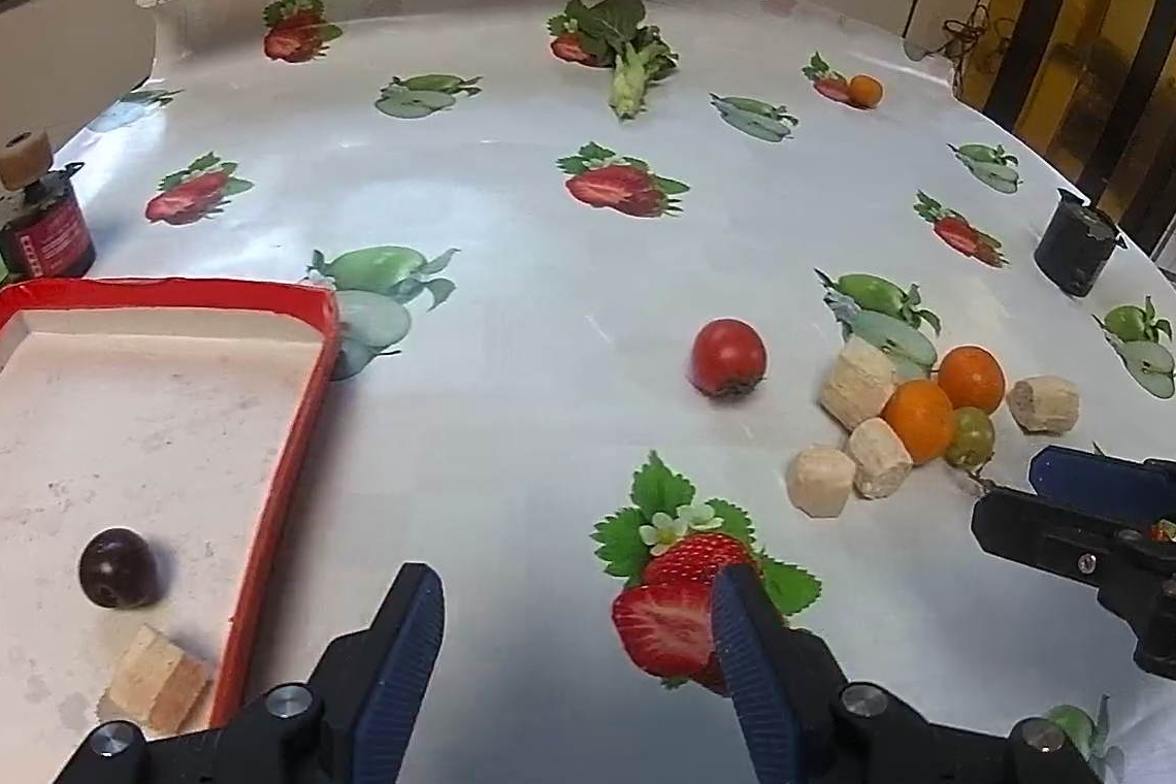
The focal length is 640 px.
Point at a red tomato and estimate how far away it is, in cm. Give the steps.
Position in the image: (730, 355)
Endpoints: (728, 319), (728, 398)
Size in pixels = 398 − 319 = 79 px
Real size ≈ 3.2 cm
Depth = focal length × real size / size in pixels = 640 × 3.2 / 79 = 25.9 cm
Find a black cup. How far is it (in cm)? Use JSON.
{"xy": [1080, 238], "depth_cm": 34.7}
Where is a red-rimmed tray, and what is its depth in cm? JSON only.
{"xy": [89, 405], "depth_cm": 21.6}
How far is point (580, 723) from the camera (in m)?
0.171
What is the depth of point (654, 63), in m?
0.483
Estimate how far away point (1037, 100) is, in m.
1.035
